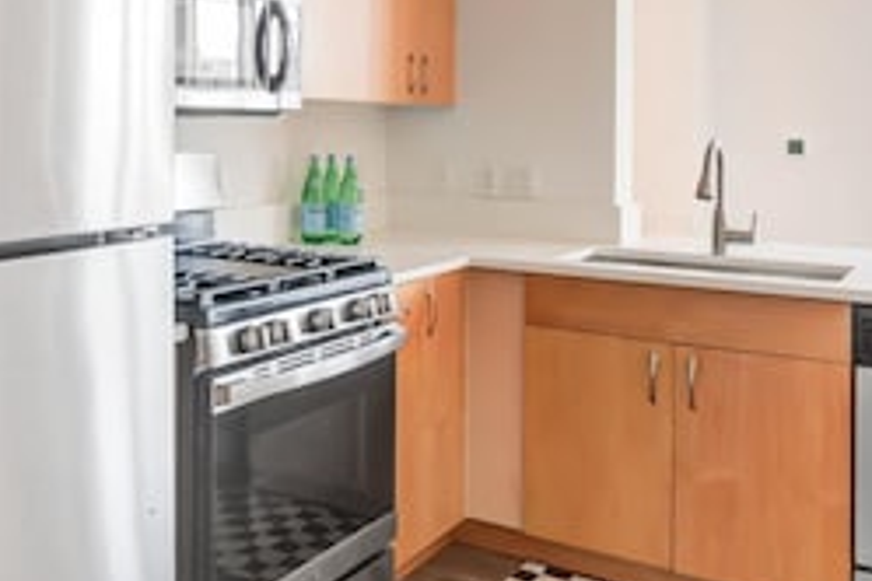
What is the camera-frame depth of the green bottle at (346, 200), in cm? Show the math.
Opposite edges: (347, 155), (346, 246)
Real size across the view ≈ 30.4 cm
Size in the image = √((347 - 346)² + (246 - 155)²) = 91 px
Focal length ≈ 980 px
Distance = focal length · real size / size in the image = 980 · 30.4 / 91 = 327.4 cm
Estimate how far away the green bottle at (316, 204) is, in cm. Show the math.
Opposite edges: (316, 155), (312, 244)
Real size across the view ≈ 29.6 cm
Size in the image = √((316 - 312)² + (244 - 155)²) = 89 px
Distance = focal length · real size / size in the image = 980 · 29.6 / 89 = 325.9 cm
